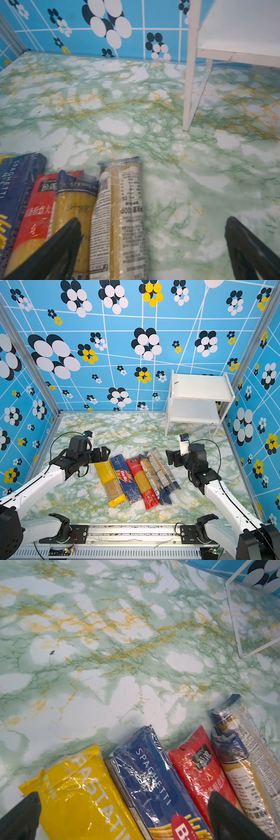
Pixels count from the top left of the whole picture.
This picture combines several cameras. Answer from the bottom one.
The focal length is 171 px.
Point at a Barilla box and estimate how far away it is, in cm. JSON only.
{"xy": [148, 788], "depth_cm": 20.1}
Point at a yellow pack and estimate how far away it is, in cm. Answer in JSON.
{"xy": [87, 806], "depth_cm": 18.1}
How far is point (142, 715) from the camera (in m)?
0.262
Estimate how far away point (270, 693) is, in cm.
39.0
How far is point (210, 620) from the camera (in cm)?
37.9
